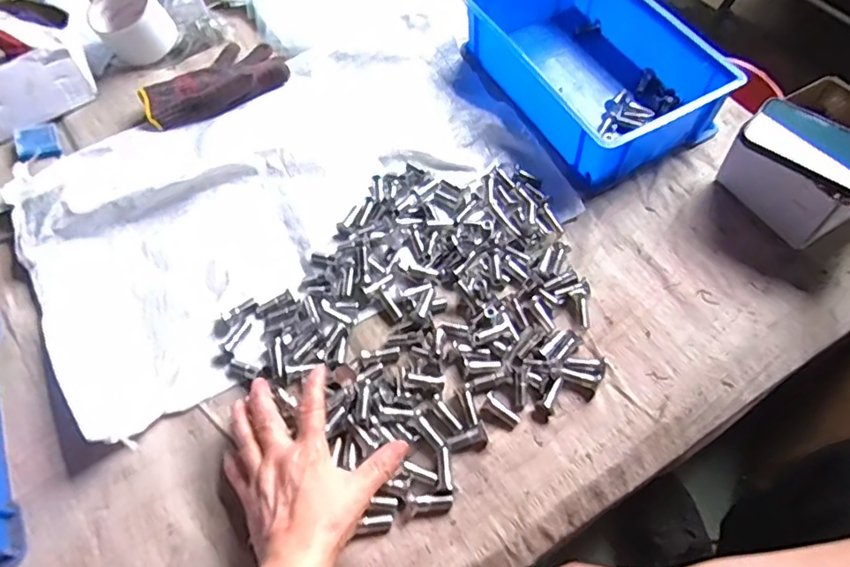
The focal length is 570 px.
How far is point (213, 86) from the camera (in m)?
0.69
